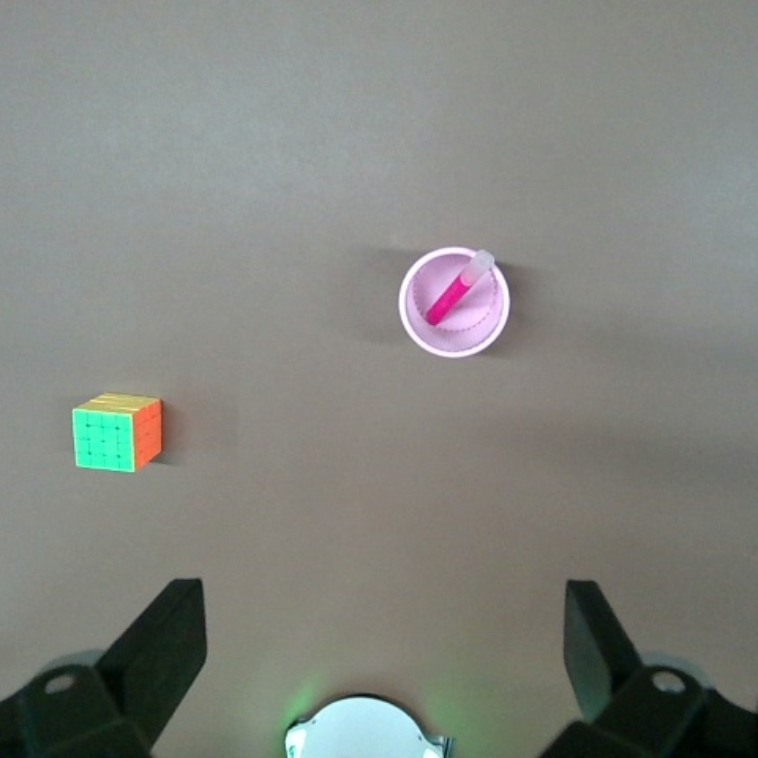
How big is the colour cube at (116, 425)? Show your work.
Actual size ≈ 7.9 cm
Edges: (115, 469), (118, 393)
Size in the image = √((118 − 115)² + (469 − 393)²) = 76 px
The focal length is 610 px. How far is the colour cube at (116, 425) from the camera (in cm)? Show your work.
Distance = focal length × actual size ÷ size in the image = 610 × 7.9 ÷ 76 = 63.4 cm
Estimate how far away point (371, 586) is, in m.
0.679
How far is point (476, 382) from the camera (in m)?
0.615
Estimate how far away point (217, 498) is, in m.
0.661
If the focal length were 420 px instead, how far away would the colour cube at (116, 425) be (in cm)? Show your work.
Distance = focal length × actual size ÷ size in the image = 420 × 7.9 ÷ 76 = 43.7 cm
